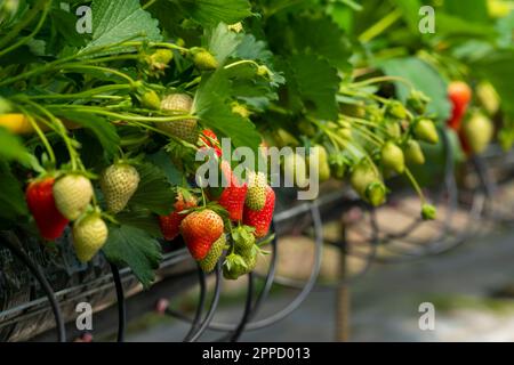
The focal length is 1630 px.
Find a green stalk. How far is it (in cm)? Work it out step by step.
Location: (121, 115)
Opposite edges: (47, 106), (197, 119)
Size in the image = √((197 - 47)² + (119 - 106)²) = 151 px
True size ≈ 9.9 cm
Depth = focal length · true size / size in the image = 1630 · 9.9 / 151 = 106.9 cm
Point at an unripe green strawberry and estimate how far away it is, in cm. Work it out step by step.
Location: (119, 186)
Opposite edges: (112, 212), (125, 163)
Size in the image = √((125 - 112)² + (212 - 163)²) = 51 px
True size ≈ 3.4 cm
Depth = focal length · true size / size in the image = 1630 · 3.4 / 51 = 108.7 cm
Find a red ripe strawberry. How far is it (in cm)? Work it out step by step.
Location: (45, 209)
Opposite edges: (35, 180), (55, 238)
Size in the image = √((55 - 35)² + (238 - 180)²) = 61 px
True size ≈ 3.9 cm
Depth = focal length · true size / size in the image = 1630 · 3.9 / 61 = 104.2 cm
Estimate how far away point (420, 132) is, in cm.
139.8
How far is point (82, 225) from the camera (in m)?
1.04
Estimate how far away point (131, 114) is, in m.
1.11
